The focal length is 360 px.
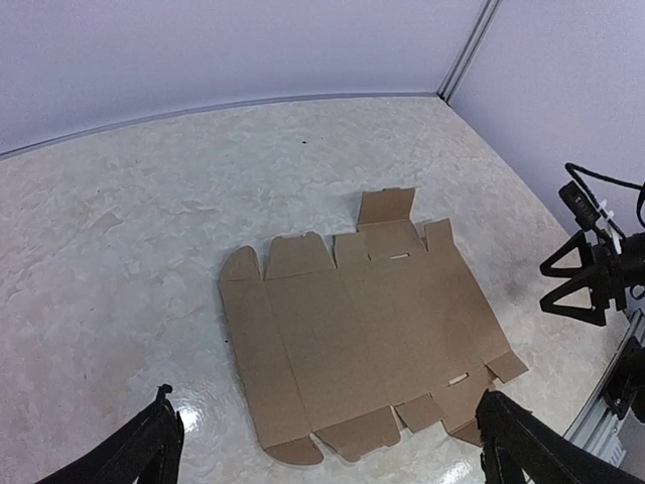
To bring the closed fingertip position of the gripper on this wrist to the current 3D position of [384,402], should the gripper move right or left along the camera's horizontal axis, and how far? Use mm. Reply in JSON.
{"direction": "right", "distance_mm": 62}

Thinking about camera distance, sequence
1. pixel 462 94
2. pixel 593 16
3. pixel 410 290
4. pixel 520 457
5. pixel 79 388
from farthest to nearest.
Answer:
pixel 462 94, pixel 593 16, pixel 410 290, pixel 79 388, pixel 520 457

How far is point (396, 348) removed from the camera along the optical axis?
38.4 centimetres

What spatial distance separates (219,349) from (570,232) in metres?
0.76

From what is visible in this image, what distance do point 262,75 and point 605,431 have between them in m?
0.83

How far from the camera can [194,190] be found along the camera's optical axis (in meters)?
0.45

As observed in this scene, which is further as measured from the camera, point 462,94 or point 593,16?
point 462,94

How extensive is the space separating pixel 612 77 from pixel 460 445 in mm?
718

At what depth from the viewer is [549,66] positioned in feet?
2.00

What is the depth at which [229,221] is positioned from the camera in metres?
0.43

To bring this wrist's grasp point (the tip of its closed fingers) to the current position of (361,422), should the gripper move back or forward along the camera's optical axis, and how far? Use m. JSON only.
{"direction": "forward", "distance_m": 0.228}

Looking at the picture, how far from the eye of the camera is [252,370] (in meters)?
0.33

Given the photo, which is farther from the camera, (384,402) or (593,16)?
(593,16)

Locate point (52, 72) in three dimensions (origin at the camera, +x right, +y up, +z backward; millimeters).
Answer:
(-398, 251, -375)

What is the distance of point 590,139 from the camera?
58.3cm

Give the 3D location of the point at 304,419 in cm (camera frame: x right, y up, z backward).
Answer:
(-1.8, -16.9, -31.2)

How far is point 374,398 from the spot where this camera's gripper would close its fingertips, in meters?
0.28

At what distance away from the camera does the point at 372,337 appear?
0.39m

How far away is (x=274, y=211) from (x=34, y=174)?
0.36 metres

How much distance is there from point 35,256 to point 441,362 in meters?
0.50

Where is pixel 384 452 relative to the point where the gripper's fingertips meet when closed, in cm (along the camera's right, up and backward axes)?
(5.9, -15.7, -21.3)

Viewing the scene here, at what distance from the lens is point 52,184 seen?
389 millimetres

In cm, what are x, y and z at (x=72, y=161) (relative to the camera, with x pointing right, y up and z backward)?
(-36.5, 11.7, -41.9)

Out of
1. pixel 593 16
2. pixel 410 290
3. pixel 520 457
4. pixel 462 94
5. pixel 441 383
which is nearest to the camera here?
pixel 520 457

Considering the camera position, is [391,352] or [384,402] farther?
[391,352]

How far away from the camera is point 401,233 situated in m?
0.49

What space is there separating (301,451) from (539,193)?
2.476 ft
